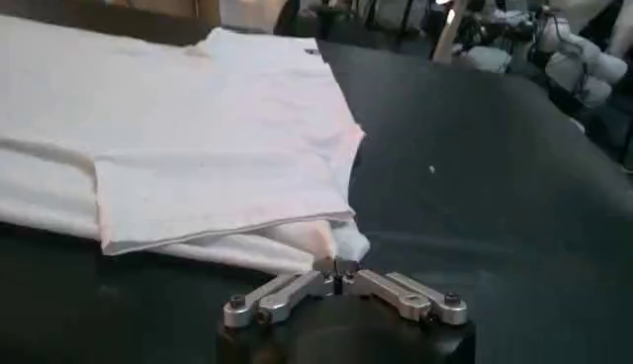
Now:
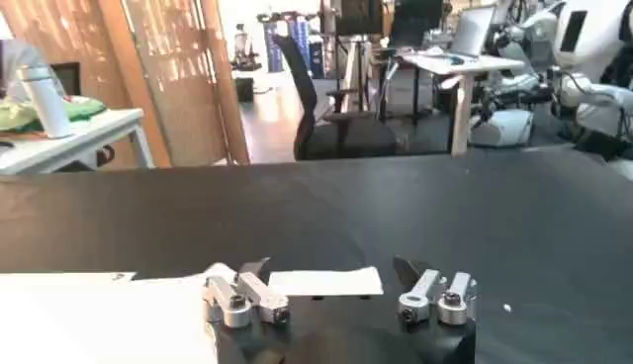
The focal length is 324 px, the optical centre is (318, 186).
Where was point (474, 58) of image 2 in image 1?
out of view
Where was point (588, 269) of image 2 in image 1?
[495, 154]
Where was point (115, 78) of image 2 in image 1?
out of view
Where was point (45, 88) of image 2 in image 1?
out of view
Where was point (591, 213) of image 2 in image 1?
[515, 122]
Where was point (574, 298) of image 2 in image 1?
[477, 167]
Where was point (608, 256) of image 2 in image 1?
[512, 150]
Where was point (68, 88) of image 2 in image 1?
out of view
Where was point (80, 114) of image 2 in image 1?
out of view
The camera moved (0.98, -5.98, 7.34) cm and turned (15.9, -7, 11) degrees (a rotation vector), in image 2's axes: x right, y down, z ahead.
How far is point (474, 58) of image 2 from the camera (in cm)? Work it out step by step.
In image 1: out of view, so can't triangulate
Estimated depth ≈ 156.7 cm
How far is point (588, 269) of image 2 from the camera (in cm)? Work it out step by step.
In image 1: (495, 154)
Lens distortion: small
Corrected for the turn = (495, 154) rotated by (-15.9, 7, -11) degrees = (548, 205)
Shift in y = 205 - 269 = -64 px
Pixels from centre = 205 - 186 = 19 px
Depth = (focal length · move down - pixels from centre · move ahead) / shift = (324 · (-5.98) - 19 · 7.34) / (-64) = (-1937.52 - 139.46) / (-64) = -2076.98 / (-64) = 32.5 cm
